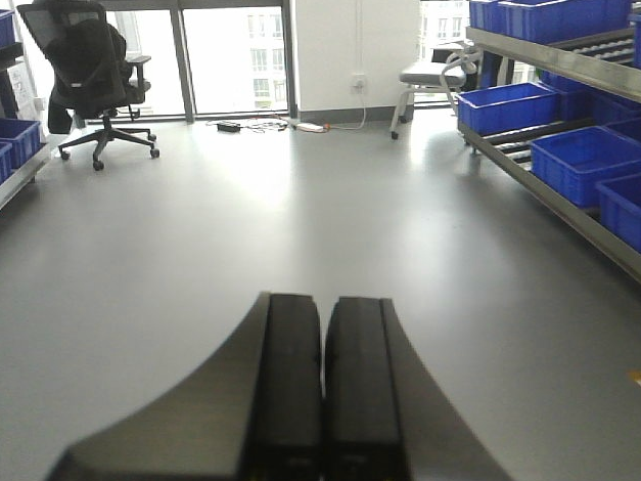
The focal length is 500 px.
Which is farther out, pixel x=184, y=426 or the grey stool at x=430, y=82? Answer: That's the grey stool at x=430, y=82.
